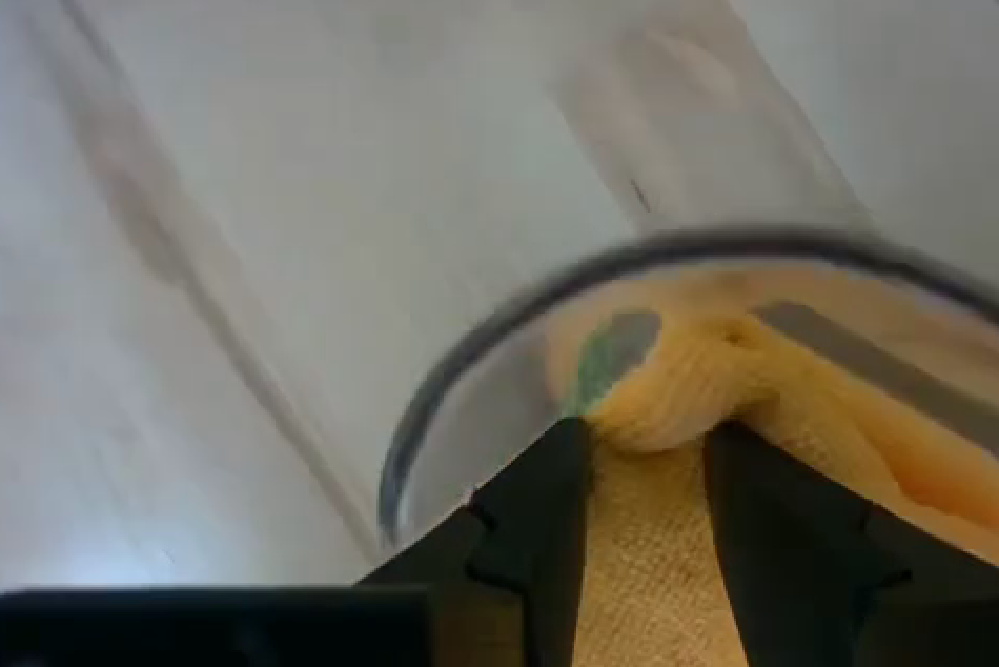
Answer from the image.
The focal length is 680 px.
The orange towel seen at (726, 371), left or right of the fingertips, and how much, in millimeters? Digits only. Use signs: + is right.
11

